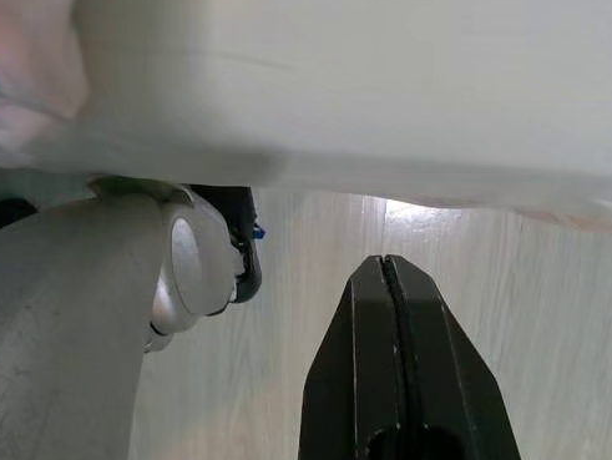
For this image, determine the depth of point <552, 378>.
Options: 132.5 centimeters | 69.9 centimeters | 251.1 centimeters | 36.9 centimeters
69.9 centimeters
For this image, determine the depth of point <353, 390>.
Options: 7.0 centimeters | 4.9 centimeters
7.0 centimeters
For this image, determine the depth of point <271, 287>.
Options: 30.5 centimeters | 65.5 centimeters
65.5 centimeters
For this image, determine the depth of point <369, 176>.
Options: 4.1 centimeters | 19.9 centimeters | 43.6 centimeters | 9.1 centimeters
19.9 centimeters
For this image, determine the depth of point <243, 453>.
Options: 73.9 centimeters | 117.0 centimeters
73.9 centimeters
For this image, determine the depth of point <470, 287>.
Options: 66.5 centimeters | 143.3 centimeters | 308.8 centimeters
66.5 centimeters
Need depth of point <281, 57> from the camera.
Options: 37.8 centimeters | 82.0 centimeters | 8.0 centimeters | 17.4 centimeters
17.4 centimeters
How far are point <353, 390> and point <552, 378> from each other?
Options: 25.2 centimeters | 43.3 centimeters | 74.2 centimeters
74.2 centimeters
